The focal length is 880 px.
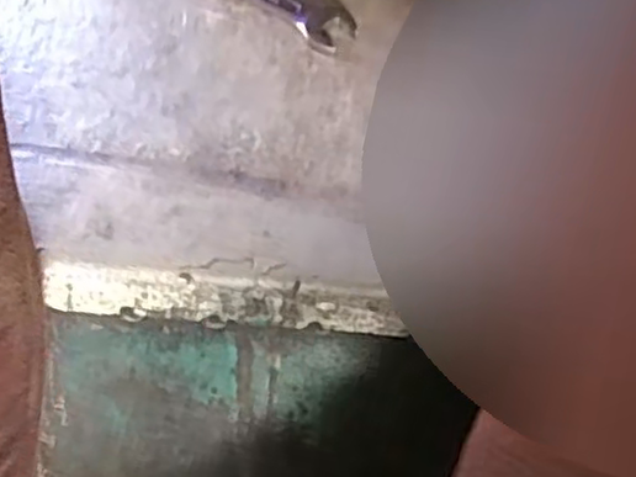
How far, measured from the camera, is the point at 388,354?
372mm

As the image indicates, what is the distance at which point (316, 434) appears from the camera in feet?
1.276

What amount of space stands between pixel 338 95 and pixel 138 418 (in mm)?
170

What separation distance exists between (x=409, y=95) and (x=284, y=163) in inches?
3.77

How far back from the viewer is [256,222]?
1.204ft

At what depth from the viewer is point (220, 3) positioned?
416mm

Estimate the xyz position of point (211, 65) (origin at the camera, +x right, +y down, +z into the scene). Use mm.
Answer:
(-49, -78, 401)

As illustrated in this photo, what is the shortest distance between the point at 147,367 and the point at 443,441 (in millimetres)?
133

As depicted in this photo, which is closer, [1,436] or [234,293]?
[1,436]

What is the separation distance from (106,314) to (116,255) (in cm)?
2.8

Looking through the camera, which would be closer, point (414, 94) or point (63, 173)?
point (414, 94)

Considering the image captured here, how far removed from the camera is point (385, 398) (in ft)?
1.249

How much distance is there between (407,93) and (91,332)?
17.0 cm

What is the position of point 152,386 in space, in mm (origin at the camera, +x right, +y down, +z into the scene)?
(-73, 65, 380)

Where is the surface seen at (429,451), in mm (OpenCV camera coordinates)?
(49, 94, 389)

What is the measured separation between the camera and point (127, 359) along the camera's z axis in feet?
1.230

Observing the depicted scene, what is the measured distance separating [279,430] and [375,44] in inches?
7.12

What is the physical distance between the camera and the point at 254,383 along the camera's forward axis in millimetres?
380

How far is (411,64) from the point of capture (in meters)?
0.300

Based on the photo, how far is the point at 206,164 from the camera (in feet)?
1.241
